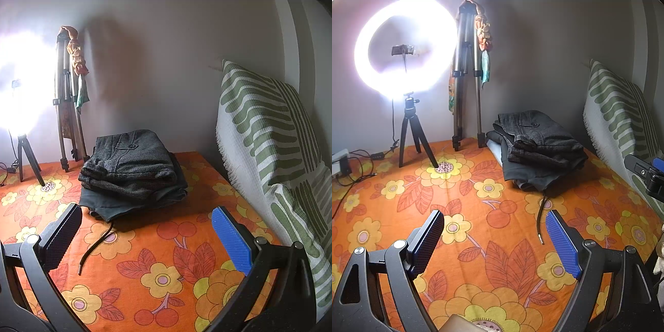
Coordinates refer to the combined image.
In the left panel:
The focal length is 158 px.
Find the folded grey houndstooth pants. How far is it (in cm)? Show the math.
Location: (132, 163)
Opposite edges: (79, 176), (170, 159)
Size in the image = sqrt((170 - 79)**2 + (176 - 159)**2) = 93 px
Actual size ~ 21.5 cm
Distance = focal length * actual size / size in the image = 158 * 21.5 / 93 = 36.5 cm
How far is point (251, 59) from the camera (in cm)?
47.1
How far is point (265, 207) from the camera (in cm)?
35.3
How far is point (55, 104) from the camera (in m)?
0.409
